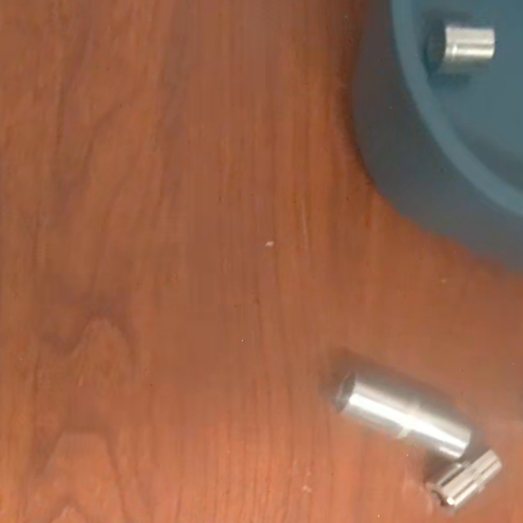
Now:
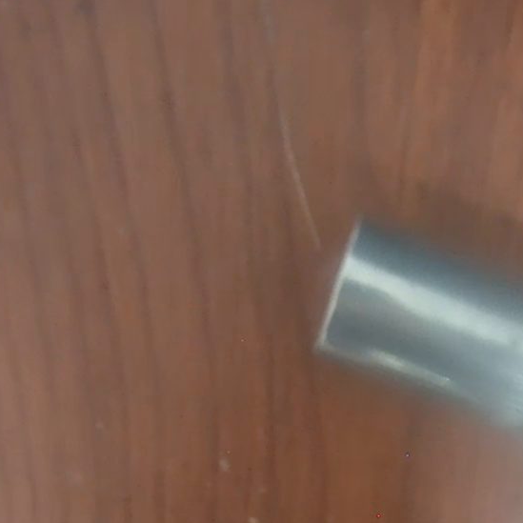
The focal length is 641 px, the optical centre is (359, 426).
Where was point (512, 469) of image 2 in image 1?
[400, 462]
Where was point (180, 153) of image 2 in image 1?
[286, 348]
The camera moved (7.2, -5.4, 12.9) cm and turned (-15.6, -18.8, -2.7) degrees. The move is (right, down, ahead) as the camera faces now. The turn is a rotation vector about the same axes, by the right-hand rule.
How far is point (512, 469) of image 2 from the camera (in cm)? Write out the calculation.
In image 1: (400, 462)
Lens distortion: small
With the camera's turn undone = (400, 462) rotated by (15.6, 18.8, 2.7) degrees = (631, 287)
Disparity in y = 287 - 469 = -182 px
Pixels from centre = 287 - 426 = -139 px
Depth = (focal length * move down - pixels from centre * move ahead) / disparity = (641 * (-5.4) - (-139) * 12.9) / (-182) = (-3461.4 - (-1793.1)) / (-182) = -1668.3 / (-182) = 9.2 cm
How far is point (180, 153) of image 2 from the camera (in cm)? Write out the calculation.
In image 1: (286, 348)
Lens distortion: small, but non-square pixels can throw off triangulation
Depth by eye ~ 8.0 cm
